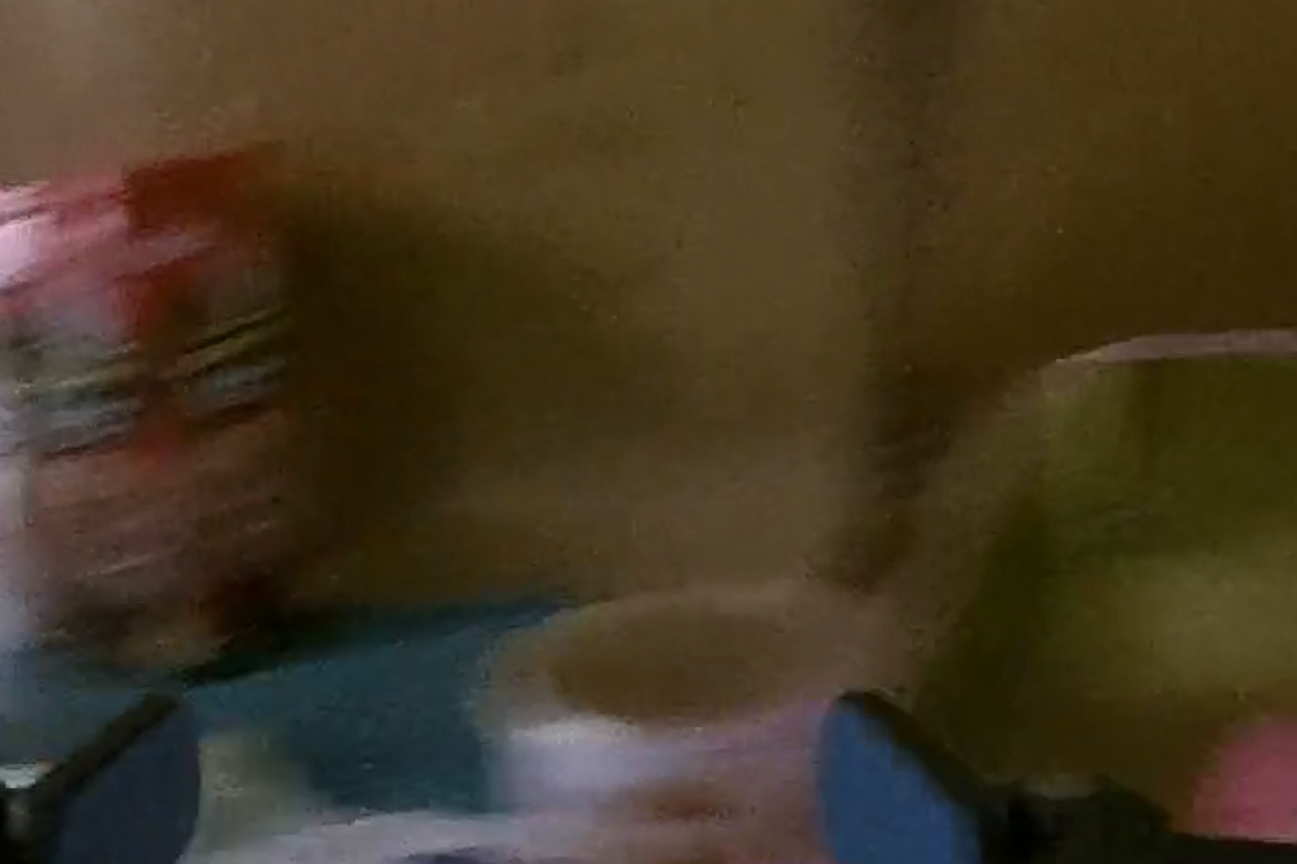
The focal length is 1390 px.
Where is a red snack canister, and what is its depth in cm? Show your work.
Pixel: (123, 302)
Endpoints: (99, 175), (192, 664)
Apparent size = sqrt((192 - 99)**2 + (664 - 175)**2) = 498 px
Actual size ~ 17.5 cm
Distance from the camera = focal length * actual size / apparent size = 1390 * 17.5 / 498 = 48.8 cm
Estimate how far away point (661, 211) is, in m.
0.509
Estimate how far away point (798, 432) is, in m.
0.516
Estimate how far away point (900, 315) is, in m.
0.486
